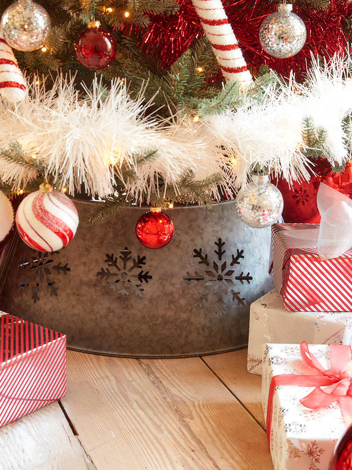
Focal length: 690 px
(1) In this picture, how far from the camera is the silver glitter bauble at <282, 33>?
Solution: approx. 113.3 centimetres
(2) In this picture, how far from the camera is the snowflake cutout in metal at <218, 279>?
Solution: approx. 129.9 centimetres
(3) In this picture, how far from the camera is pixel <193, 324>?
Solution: approx. 130.7 centimetres
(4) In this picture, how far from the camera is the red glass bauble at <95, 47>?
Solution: approx. 103.6 centimetres
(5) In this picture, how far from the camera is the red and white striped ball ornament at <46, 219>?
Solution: approx. 101.5 centimetres
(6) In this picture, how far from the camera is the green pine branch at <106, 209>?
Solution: approx. 113.4 centimetres
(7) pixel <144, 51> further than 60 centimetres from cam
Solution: yes
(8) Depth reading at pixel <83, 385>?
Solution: approx. 123.5 centimetres
